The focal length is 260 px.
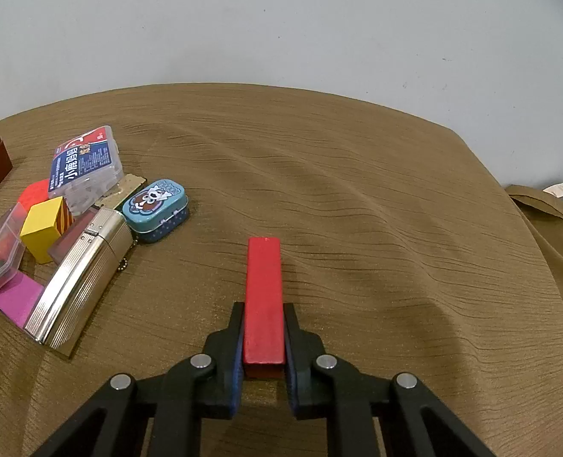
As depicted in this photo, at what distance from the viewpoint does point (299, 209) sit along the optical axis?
177mm

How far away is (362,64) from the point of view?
13.99 inches

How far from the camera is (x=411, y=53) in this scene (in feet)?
1.08

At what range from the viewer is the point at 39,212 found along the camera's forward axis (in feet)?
0.38

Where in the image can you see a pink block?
[16, 297]

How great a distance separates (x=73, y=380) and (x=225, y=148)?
224 millimetres

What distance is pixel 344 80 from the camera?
0.38m

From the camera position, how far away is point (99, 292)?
0.379 feet

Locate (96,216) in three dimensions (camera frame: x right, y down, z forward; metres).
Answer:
(-0.107, -0.008, 0.125)

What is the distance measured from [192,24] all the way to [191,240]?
37.5 cm

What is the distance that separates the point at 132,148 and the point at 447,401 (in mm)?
323

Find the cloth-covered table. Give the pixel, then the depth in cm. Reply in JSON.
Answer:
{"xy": [352, 184], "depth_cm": 20.4}

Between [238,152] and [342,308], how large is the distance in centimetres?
17.0

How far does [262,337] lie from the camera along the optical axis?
9.4 centimetres

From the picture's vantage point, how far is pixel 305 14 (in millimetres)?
301

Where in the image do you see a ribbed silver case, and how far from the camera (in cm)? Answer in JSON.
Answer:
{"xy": [82, 274], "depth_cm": 10.3}

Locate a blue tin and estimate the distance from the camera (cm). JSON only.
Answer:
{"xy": [157, 208], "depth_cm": 14.2}

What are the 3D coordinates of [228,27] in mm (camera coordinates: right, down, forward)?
(-76, -317, 313)

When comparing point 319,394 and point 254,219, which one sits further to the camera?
point 254,219

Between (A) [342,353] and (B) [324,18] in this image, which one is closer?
(A) [342,353]

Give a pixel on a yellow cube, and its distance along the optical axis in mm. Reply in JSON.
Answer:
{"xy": [40, 227], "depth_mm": 108}

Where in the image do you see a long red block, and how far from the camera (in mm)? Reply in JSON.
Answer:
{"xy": [263, 295], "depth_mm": 108}

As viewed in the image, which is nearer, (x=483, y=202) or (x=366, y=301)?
(x=366, y=301)
